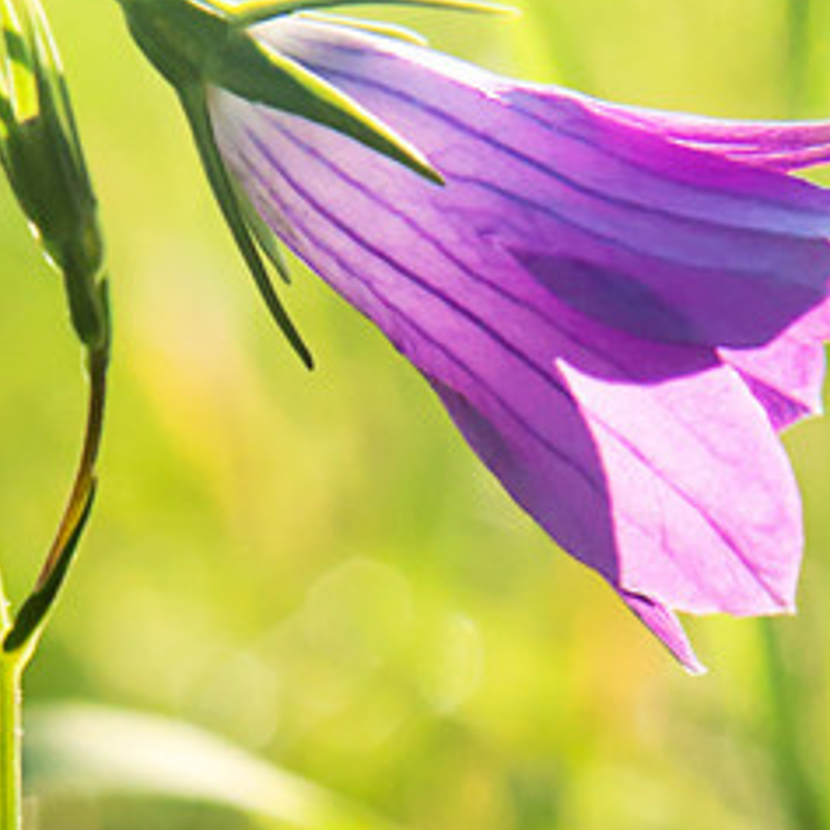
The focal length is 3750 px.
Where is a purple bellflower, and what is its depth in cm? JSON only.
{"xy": [576, 281], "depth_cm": 11.9}
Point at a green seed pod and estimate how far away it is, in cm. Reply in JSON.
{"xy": [43, 152], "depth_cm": 10.6}
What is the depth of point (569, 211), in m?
0.120
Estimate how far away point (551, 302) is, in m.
0.120
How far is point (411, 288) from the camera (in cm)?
12.1
